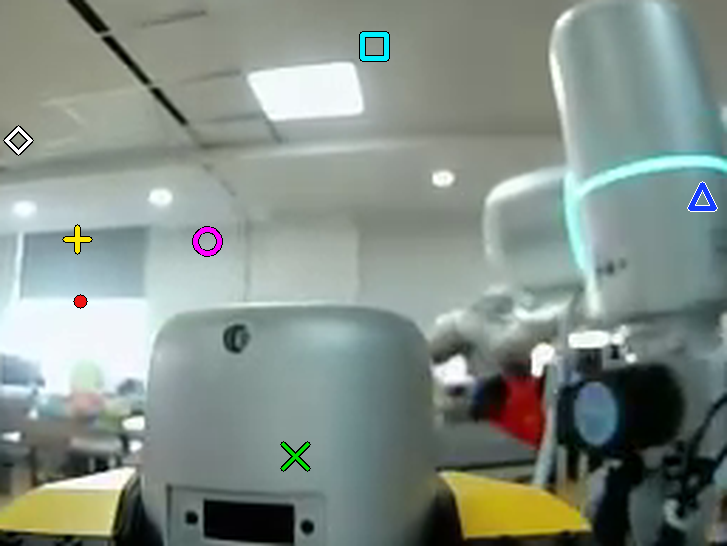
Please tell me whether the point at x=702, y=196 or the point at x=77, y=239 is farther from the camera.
the point at x=77, y=239
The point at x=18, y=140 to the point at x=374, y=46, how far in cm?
roughly 264cm
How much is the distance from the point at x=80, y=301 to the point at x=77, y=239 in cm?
roughly 62cm
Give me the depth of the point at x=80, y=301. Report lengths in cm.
roughly 524cm
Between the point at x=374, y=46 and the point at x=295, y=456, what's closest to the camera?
the point at x=295, y=456
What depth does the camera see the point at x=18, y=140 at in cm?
roughly 369cm
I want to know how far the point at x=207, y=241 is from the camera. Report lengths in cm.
roughly 537cm
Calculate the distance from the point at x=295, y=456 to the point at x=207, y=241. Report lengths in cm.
roughly 548cm
